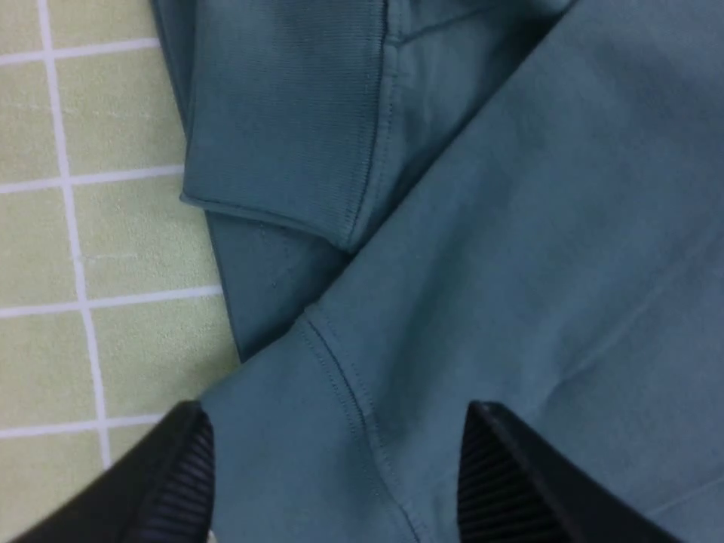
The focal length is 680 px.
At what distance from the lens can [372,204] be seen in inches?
8.36

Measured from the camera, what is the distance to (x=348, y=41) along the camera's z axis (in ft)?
0.688

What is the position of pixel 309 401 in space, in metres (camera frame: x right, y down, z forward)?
(-0.016, 0.041, 0.212)

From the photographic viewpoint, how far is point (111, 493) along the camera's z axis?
8.3 cm

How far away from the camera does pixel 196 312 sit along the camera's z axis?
216 mm

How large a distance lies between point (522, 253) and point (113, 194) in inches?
5.13

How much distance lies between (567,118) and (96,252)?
0.503ft

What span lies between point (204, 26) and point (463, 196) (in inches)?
3.78

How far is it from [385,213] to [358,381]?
5.3 cm

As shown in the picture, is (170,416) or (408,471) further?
(408,471)

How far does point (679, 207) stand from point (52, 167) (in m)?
0.196

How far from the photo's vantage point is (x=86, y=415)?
0.218m

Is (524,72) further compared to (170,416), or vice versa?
(524,72)

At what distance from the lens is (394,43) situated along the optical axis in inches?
8.28

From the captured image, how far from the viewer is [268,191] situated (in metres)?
0.212

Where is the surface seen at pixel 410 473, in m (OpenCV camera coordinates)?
(0.015, 0.063, 0.213)

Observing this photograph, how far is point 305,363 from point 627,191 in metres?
0.112

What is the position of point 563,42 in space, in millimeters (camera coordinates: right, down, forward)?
(61, -69, 212)

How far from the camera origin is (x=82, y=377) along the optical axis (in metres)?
0.217

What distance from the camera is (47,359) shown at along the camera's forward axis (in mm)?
217

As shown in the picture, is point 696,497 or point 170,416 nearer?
point 170,416
